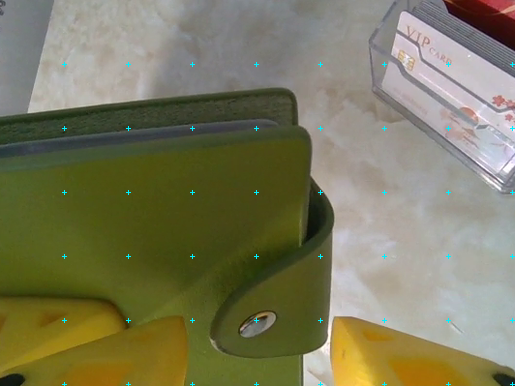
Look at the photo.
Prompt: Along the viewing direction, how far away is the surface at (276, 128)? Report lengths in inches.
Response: 2.7 in

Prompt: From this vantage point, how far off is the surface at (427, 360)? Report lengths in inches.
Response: 2.8 in

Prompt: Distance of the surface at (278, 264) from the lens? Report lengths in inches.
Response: 3.5 in

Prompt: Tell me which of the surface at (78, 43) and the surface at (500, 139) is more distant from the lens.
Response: the surface at (78, 43)

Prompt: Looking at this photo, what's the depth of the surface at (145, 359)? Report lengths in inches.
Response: 2.7 in

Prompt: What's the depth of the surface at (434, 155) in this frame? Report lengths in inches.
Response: 9.0 in

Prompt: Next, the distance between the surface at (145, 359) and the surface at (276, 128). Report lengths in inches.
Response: 1.9 in

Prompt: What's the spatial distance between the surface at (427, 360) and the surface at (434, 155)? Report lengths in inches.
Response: 7.2 in

